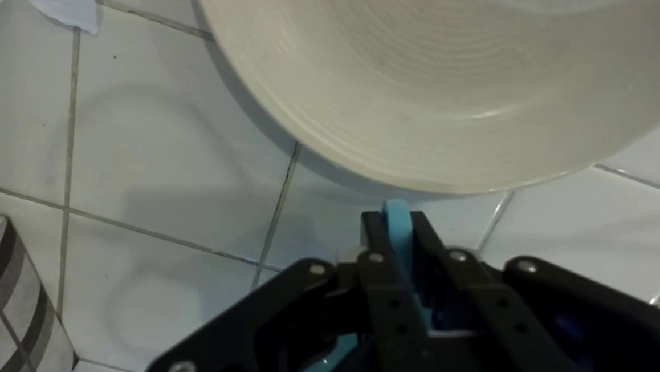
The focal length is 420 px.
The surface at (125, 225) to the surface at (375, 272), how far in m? 0.170
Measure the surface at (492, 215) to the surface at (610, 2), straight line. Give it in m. 0.106
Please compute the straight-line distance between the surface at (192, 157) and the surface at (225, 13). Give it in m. 0.078
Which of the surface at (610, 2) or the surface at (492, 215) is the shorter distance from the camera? surface at (610, 2)
